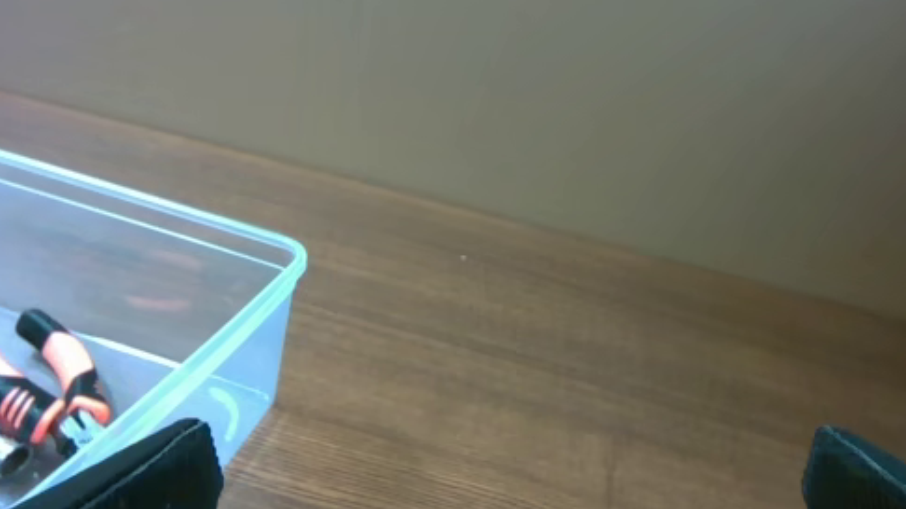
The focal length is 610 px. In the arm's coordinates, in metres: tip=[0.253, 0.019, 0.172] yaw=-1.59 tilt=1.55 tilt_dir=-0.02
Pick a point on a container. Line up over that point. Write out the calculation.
Container: at (276, 297)
Going straight down, the gripper lands: below the image
Offset right in the image: about -0.086 m
Offset up in the image: about 0.157 m
Image right, in the arm's axes = (cos(yaw), sin(yaw)) = (cos(-1.59), sin(-1.59)) = (-0.019, -1.000)
Image up, in the arm's axes = (-sin(yaw), cos(yaw)) = (1.000, -0.019)
Move = offset right * image right + offset up * image up = -0.086 * (-0.019, -1.000) + 0.157 * (1.000, -0.019) = (0.159, 0.083) m
Target = tip + move = (0.253, 0.019) + (0.159, 0.083) = (0.412, 0.102) m
Distance to move = sqrt(0.159^2 + 0.083^2) = 0.179 m
Lined up before moving (within 0.02 m)? 0.179 >= 0.02, so no
